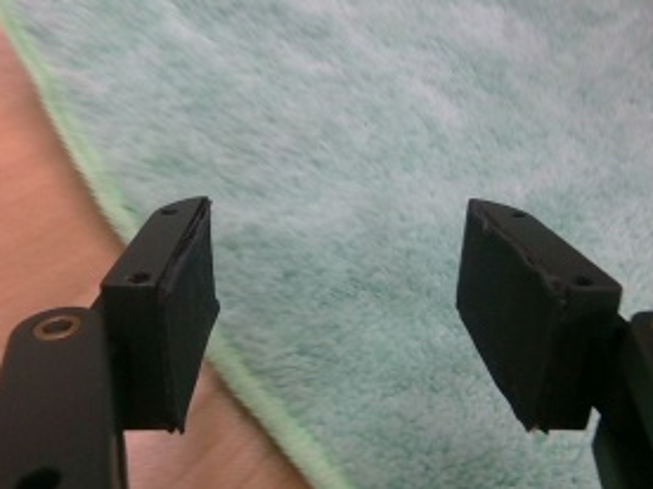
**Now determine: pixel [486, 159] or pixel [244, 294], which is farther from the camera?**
Pixel [486, 159], I'd say.

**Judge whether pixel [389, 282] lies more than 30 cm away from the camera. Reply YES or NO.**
NO

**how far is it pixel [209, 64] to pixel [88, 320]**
roughly 12.1 cm

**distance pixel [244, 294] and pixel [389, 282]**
My estimate is 4.0 cm.

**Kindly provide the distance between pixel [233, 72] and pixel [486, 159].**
The distance is about 8.9 cm.

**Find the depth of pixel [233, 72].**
Looks like 17.1 cm.

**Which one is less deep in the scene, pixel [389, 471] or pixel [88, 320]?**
It looks like pixel [88, 320] is nearer.

